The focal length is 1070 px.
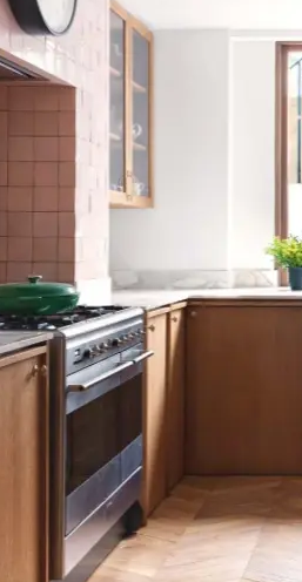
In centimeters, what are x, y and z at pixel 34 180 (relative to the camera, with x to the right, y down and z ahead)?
(-44, -42, 408)

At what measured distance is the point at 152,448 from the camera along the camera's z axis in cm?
413

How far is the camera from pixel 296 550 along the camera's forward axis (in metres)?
3.70

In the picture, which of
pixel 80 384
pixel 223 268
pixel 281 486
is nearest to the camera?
pixel 80 384

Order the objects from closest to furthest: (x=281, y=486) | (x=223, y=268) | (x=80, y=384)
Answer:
(x=80, y=384) < (x=281, y=486) < (x=223, y=268)

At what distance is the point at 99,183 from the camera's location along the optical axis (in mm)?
4442

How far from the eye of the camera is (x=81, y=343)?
9.90 ft

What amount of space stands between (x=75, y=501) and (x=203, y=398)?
1.89m

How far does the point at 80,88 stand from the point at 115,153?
72 cm

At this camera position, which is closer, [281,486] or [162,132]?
[281,486]

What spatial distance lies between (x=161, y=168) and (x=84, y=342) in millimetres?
2720

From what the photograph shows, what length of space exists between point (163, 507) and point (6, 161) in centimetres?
151

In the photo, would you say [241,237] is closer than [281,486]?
No

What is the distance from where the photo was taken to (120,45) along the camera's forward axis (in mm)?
4959

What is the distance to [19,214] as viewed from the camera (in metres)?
4.11

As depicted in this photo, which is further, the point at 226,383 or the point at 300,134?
the point at 300,134

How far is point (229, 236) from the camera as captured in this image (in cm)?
568

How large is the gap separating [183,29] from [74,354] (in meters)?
3.09

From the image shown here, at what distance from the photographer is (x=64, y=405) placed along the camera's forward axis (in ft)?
9.43

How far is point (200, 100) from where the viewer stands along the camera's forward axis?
5.62 metres

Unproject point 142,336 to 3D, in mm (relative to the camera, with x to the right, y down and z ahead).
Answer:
(-30, 165, 3885)

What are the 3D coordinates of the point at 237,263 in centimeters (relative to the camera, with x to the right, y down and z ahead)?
(47, -15, 572)

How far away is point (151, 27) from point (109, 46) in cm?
91
